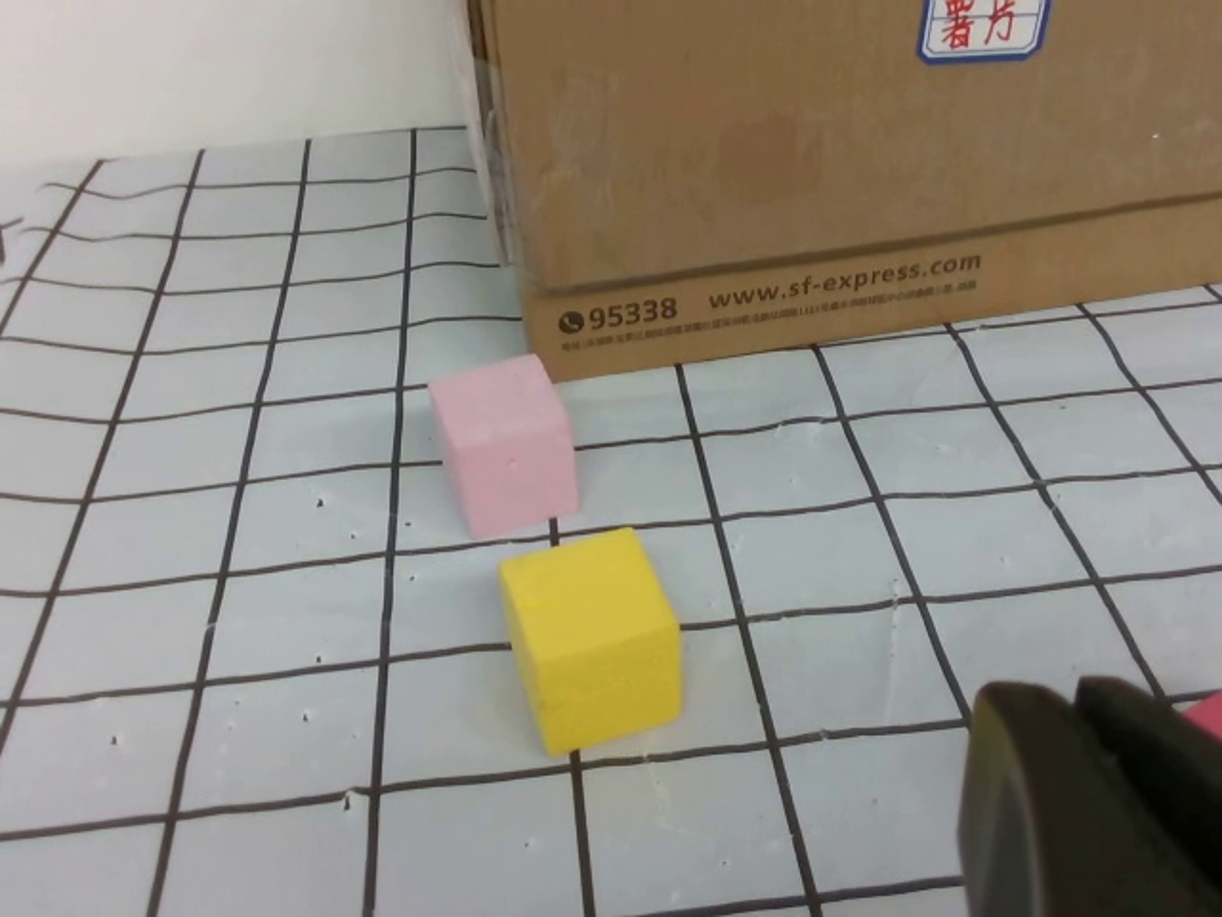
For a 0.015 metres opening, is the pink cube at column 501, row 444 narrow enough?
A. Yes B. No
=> B. No
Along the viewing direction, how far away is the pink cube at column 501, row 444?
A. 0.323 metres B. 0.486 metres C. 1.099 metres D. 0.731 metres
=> A. 0.323 metres
